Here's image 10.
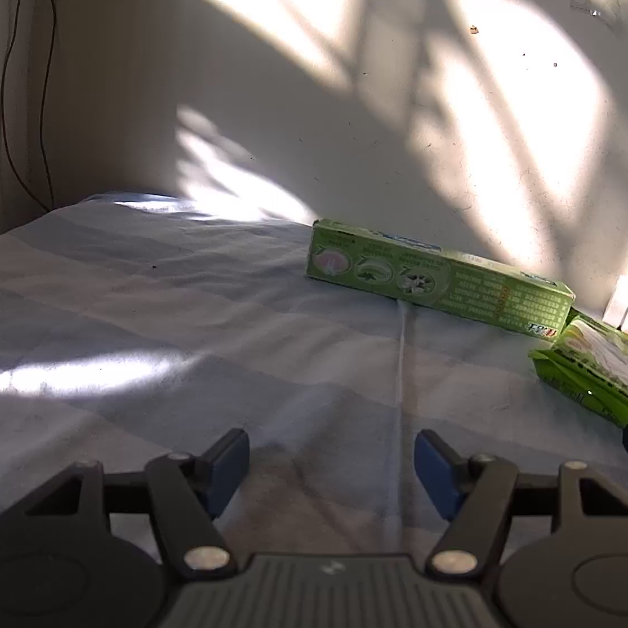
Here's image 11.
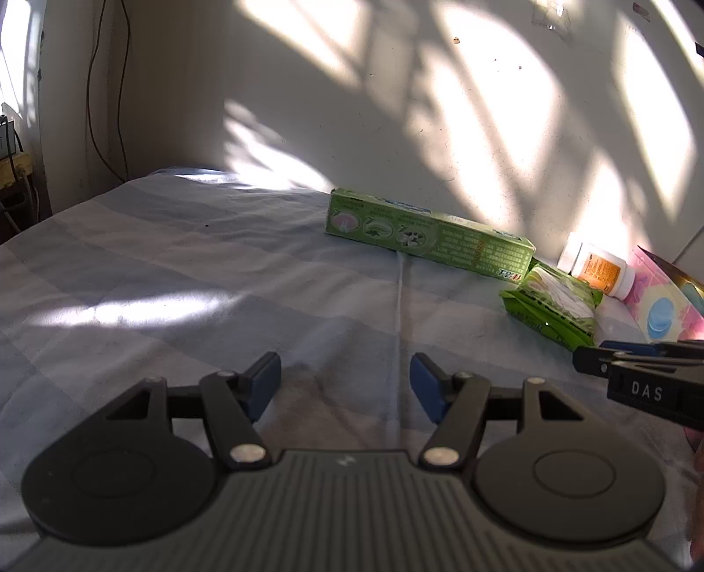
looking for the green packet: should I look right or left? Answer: Right
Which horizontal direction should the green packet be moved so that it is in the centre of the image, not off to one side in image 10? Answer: Left
